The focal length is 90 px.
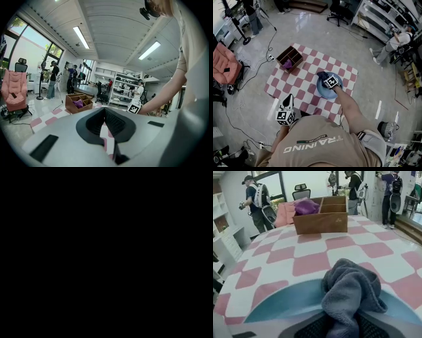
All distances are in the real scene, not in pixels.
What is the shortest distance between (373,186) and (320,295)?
10.386 ft

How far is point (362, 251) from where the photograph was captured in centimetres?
21.0

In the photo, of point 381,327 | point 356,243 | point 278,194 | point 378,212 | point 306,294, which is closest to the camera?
point 381,327

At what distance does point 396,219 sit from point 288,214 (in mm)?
3184

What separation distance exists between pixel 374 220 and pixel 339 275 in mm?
3276

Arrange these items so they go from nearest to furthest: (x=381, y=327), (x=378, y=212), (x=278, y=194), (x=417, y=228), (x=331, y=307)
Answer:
(x=381, y=327)
(x=331, y=307)
(x=417, y=228)
(x=378, y=212)
(x=278, y=194)

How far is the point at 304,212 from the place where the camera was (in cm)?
31.0

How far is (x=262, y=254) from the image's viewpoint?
299 mm

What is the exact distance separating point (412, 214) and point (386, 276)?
4.625 meters

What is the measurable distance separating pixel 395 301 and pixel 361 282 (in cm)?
5.2

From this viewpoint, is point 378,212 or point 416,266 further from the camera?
point 378,212

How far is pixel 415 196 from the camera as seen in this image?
1.914 meters

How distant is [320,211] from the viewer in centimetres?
31.4

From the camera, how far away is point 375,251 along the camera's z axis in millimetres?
201

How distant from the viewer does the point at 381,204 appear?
7.292 feet

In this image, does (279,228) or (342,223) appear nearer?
(342,223)

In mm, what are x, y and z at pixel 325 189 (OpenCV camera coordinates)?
(127, -2091, 2612)

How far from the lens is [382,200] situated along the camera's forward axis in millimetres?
2142

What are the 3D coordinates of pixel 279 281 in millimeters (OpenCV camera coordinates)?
(-82, 55, 187)

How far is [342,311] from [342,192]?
3.331 metres

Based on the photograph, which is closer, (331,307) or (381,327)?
(381,327)

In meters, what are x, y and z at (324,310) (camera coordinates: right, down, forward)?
(0.005, 0.057, 0.082)

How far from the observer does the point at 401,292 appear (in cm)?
9.9
